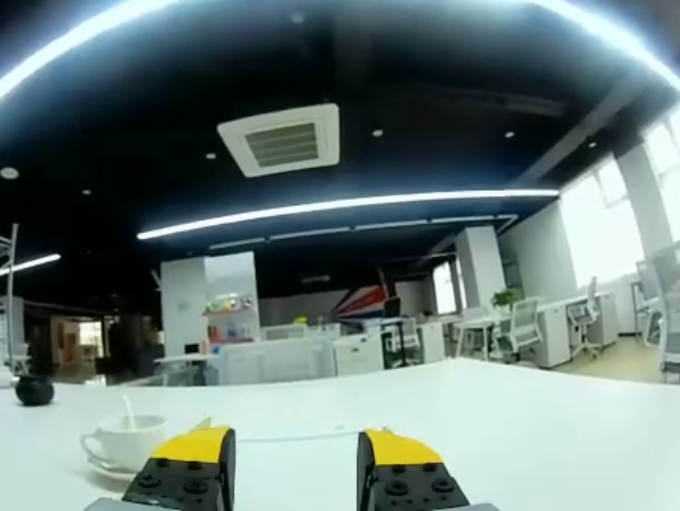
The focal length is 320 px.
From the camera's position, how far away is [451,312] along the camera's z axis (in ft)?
17.625

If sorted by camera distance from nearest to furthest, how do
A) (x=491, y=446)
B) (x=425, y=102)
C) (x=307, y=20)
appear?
(x=491, y=446)
(x=307, y=20)
(x=425, y=102)

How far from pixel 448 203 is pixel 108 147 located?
4.519m

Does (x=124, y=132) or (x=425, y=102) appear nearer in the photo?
(x=124, y=132)

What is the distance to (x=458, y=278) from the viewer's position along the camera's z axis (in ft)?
18.401

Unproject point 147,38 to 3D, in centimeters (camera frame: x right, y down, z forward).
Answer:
(-110.7, -139.3, 136.5)

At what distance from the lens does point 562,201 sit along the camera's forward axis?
14.841 ft

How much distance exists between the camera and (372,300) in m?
5.145

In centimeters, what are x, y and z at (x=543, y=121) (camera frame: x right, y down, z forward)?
(226.4, -148.1, 275.4)

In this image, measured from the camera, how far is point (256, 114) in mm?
2317

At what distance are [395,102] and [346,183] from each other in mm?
1417

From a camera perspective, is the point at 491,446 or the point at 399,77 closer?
the point at 491,446

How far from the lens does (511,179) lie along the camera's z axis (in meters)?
4.097

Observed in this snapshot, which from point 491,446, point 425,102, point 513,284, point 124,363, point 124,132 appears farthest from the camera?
point 513,284

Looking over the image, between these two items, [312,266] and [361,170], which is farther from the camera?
[312,266]

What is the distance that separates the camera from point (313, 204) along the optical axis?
13.502 feet

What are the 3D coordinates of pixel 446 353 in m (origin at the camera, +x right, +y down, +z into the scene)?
(1.939, 1.682, 5.293)

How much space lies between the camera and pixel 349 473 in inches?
12.02

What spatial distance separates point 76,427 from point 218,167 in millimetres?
2880

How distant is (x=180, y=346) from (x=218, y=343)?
1.482 metres

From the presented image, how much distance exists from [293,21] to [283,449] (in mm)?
2101

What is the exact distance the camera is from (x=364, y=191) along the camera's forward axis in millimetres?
3972

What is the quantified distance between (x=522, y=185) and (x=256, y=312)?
4.386m
